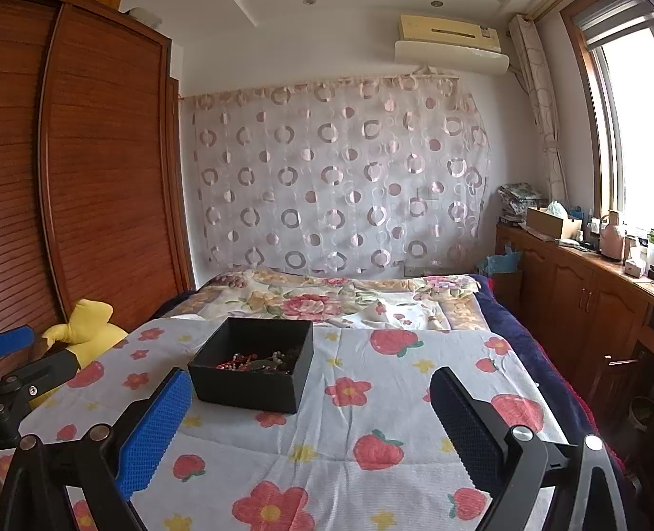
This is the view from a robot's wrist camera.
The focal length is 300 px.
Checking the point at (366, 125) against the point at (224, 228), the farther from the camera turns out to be the point at (224, 228).
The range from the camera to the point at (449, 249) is 2.1m.
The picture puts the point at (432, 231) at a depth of 2.1m.
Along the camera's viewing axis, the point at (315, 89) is 1.9m out.
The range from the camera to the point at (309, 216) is 2.2m.
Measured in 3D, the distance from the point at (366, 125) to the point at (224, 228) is 1.4m.
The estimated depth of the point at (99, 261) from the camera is 0.8m.
